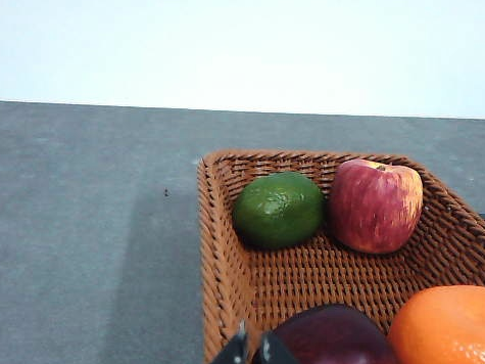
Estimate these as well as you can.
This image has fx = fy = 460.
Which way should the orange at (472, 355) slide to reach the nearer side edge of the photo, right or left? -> Right.
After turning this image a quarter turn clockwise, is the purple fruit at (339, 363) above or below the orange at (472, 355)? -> Above.
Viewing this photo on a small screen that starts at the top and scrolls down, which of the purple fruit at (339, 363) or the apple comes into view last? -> The purple fruit.
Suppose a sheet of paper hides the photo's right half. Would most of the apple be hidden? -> Yes.
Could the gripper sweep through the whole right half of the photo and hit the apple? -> Yes.
